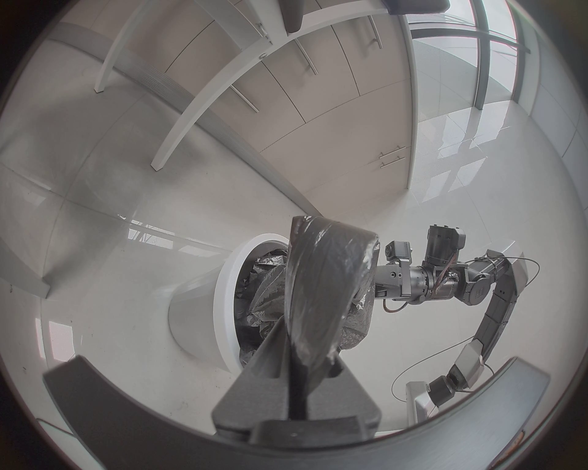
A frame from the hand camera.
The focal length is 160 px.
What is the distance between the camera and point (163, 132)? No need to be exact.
13 inches
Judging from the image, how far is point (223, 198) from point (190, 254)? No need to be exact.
9 inches
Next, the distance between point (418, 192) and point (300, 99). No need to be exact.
40 inches
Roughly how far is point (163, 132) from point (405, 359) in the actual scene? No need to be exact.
61 inches
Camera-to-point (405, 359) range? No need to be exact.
27 inches
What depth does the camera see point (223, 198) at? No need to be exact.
20 inches
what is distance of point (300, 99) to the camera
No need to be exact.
17 inches
